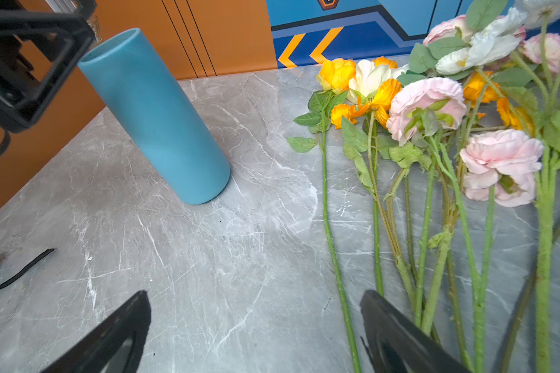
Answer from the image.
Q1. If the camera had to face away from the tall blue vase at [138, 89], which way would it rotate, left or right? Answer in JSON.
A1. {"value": "right"}

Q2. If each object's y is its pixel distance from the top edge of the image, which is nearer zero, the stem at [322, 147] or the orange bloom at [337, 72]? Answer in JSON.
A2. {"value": "the orange bloom"}

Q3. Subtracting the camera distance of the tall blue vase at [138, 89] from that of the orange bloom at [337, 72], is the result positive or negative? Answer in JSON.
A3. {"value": "positive"}

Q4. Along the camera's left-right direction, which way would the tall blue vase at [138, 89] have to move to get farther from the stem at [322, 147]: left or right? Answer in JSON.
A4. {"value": "left"}

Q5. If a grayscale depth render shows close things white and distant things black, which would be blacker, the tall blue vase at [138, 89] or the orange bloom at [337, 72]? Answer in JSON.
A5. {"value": "the orange bloom"}

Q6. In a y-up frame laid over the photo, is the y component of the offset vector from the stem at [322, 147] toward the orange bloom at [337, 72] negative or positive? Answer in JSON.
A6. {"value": "positive"}

